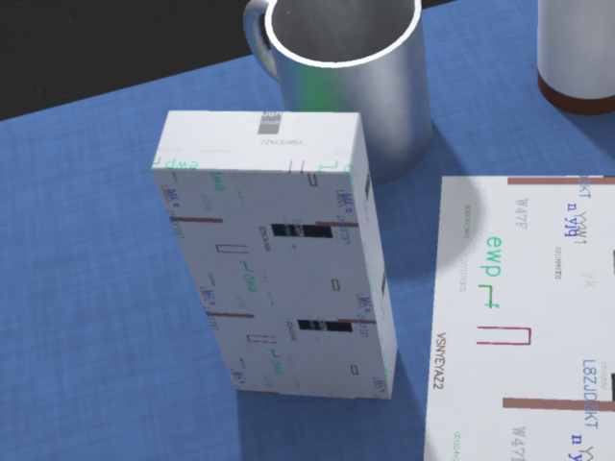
**Question:** Depth estimate for the mug at pixel (355, 84), please. I need it in cm.
**Answer:** 64.3 centimeters

**Question:** Need to know how much deeper the spot at pixel (590, 101) is than the box at pixel (282, 248). I need it in cm.
**Answer:** 19.0 centimeters

**Question:** Work out how far the spot at pixel (509, 263) is from the camera's viewpoint. I need it in cm.
**Answer:** 66.3 centimeters

**Question:** What distance is the spot at pixel (43, 424) from the camera at, in cm?
**Answer:** 64.3 centimeters

**Question:** Tell me which of the spot at pixel (472, 367) and the spot at pixel (208, 70) is more distant from the lens.
**Answer:** The spot at pixel (208, 70)

**Question:** Estimate depth: the spot at pixel (596, 258). I need it in cm.
**Answer:** 65.7 centimeters

